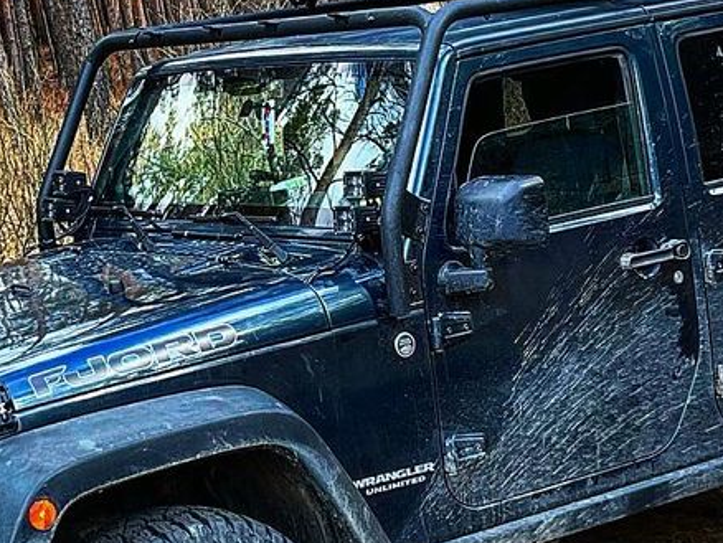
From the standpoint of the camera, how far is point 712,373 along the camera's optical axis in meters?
5.43

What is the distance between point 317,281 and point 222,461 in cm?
55

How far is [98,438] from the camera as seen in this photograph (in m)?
4.21

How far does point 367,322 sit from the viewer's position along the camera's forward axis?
15.5 feet

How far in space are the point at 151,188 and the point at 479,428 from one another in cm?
148

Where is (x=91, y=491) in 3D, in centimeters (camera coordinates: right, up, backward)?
(-64, -52, -414)

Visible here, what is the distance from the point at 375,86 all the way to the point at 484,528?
1.31 m

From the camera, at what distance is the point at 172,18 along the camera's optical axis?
22.9 meters

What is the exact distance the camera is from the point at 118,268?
522 centimetres

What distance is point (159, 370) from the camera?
4.45m

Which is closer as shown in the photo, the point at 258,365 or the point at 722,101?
the point at 258,365

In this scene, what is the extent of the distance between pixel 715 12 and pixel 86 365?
240 centimetres

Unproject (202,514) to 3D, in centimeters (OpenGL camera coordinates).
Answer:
(-40, -61, -444)

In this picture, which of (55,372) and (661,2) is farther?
(661,2)

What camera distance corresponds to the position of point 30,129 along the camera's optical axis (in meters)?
12.7

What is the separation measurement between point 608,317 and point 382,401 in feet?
2.71

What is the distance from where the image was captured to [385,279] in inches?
187

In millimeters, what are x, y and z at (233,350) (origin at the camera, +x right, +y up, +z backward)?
(-334, -206, -4551)

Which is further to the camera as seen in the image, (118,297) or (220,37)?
(220,37)

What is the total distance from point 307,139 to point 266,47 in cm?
49

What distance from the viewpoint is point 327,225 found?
5.04m
